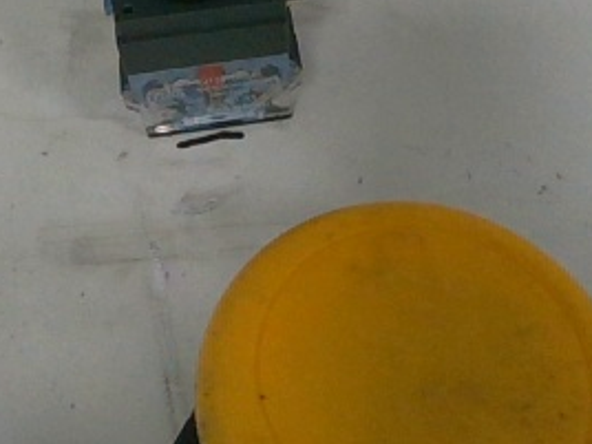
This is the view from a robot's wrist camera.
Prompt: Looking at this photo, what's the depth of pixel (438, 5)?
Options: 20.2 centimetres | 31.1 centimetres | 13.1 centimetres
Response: 20.2 centimetres

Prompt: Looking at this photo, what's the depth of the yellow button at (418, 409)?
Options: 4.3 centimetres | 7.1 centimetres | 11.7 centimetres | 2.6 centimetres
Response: 7.1 centimetres

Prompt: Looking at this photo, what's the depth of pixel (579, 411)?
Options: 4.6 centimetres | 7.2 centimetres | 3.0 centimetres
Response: 7.2 centimetres

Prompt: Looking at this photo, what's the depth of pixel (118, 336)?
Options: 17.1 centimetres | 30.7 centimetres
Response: 17.1 centimetres

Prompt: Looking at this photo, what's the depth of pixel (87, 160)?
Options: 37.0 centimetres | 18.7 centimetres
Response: 18.7 centimetres

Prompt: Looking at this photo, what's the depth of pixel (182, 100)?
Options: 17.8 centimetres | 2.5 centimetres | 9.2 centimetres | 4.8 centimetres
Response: 17.8 centimetres

